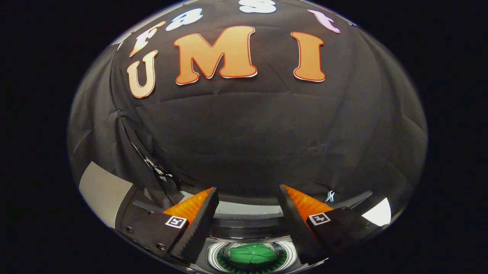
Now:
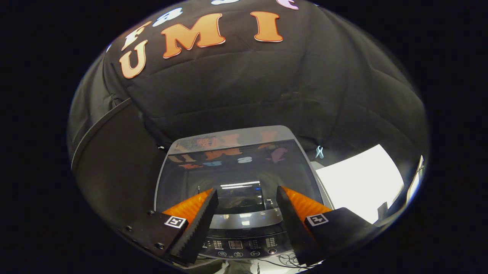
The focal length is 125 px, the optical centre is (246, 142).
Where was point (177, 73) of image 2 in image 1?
[193, 108]
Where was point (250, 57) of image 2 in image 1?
[284, 102]
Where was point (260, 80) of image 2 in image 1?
[290, 130]
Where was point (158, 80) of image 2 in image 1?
[170, 111]
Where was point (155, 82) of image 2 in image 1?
[166, 112]
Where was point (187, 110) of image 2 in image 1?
[201, 152]
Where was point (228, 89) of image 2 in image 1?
[252, 137]
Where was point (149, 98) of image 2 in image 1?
[159, 128]
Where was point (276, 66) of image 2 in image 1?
[311, 115]
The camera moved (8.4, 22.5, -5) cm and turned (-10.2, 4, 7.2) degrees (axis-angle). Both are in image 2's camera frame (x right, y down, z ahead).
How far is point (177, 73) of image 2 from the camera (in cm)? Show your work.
Match in image 1: (193, 108)
Lens distortion: too large to triangulate
Depth ≈ 55.5 cm
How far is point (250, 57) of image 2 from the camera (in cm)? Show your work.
Match in image 1: (284, 102)
Lens distortion: too large to triangulate
Depth ≈ 55.1 cm
